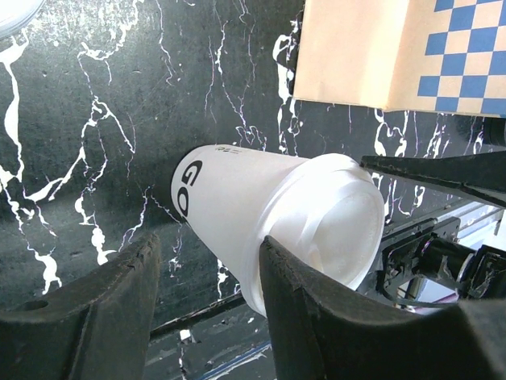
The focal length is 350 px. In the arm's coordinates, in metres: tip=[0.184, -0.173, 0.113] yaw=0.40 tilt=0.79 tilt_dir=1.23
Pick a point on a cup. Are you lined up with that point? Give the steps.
Cup: pixel (241, 210)
Going straight down, the gripper lands at: (123, 183)
Offset right in the image ≈ 0.022 m
Offset up in the image ≈ 0.007 m, after correcting for the viewing angle (in raw pixels, the point is below the landing spot)
Image right, in the arm's axes = (cos(yaw), sin(yaw)) = (cos(0.40), sin(0.40)) = (0.921, 0.389)
Image up, in the arm's axes = (-sin(yaw), cos(yaw)) = (-0.389, 0.921)
Move = offset right × image right + offset up × image up = 0.022 × (0.921, 0.389) + 0.007 × (-0.389, 0.921) = (0.018, 0.015) m
Target = tip + move = (0.184, -0.173) + (0.018, 0.015) = (0.202, -0.158) m
Length of the move = √(0.018² + 0.015²) = 0.023 m
Lined up (within 0.02 m)? 0.023 ≥ 0.02, so no
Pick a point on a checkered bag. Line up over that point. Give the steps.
Checkered bag: pixel (475, 48)
Going straight down, the gripper lands at: (123, 183)
Offset right in the image ≈ 0.153 m
Offset up in the image ≈ 0.082 m
Image right, in the arm's axes = (cos(yaw), sin(yaw)) = (cos(0.40), sin(0.40)) = (0.921, 0.389)
Image up, in the arm's axes = (-sin(yaw), cos(yaw)) = (-0.389, 0.921)
Move = offset right × image right + offset up × image up = 0.153 × (0.921, 0.389) + 0.082 × (-0.389, 0.921) = (0.109, 0.135) m
Target = tip + move = (0.184, -0.173) + (0.109, 0.135) = (0.293, -0.038) m
Length of the move = √(0.109² + 0.135²) = 0.174 m
Lined up to begin with (within 0.02 m)? 0.174 ≥ 0.02, so no
